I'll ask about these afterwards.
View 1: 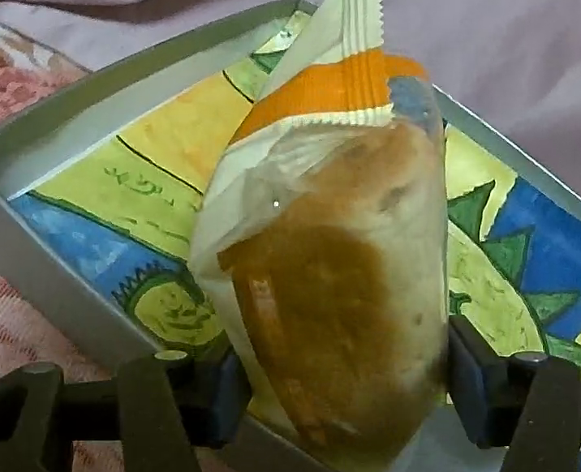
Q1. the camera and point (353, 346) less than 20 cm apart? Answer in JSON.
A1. {"estimate": true}

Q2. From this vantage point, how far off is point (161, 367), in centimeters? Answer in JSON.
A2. {"estimate_cm": 9.9}

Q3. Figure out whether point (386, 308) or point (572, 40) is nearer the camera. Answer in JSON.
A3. {"estimate": "point (386, 308)"}

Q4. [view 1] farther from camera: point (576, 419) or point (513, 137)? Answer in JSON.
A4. {"estimate": "point (513, 137)"}

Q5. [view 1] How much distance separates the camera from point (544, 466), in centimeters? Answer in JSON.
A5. {"estimate_cm": 6.5}

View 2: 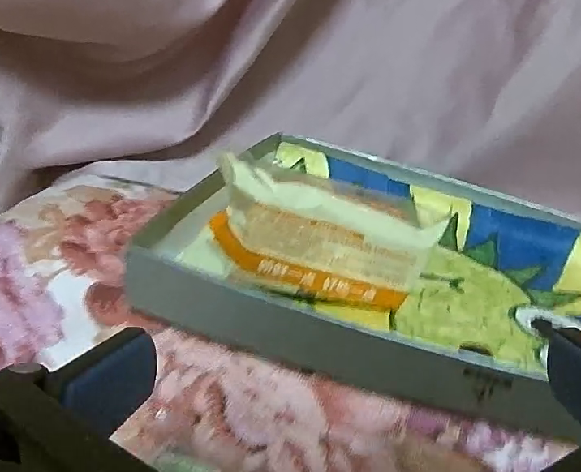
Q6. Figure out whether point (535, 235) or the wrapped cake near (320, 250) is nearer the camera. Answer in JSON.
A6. {"estimate": "wrapped cake near (320, 250)"}

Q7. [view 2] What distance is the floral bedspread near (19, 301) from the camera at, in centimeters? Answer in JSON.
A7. {"estimate_cm": 33.6}

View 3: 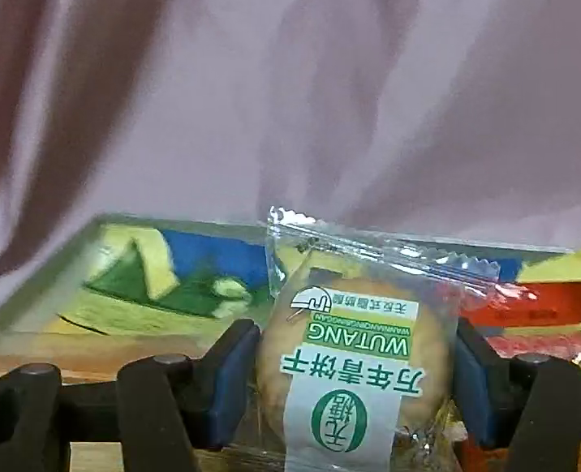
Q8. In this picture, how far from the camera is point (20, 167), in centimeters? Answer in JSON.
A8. {"estimate_cm": 37.1}

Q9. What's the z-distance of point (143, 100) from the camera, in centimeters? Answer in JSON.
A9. {"estimate_cm": 44.1}

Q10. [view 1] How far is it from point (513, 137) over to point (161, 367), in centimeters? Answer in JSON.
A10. {"estimate_cm": 29.5}

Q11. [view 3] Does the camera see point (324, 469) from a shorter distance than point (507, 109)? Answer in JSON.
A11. {"estimate": true}

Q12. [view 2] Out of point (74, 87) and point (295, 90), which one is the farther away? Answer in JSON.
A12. {"estimate": "point (295, 90)"}

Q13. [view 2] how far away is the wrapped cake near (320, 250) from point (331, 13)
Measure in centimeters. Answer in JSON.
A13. {"estimate_cm": 25.1}

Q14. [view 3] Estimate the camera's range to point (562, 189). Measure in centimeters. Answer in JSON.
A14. {"estimate_cm": 45.3}

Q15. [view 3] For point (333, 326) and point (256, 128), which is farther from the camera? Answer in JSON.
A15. {"estimate": "point (256, 128)"}

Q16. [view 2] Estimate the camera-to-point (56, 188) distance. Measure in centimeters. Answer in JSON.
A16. {"estimate_cm": 40.4}

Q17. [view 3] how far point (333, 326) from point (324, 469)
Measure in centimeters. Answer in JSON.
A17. {"estimate_cm": 3.3}

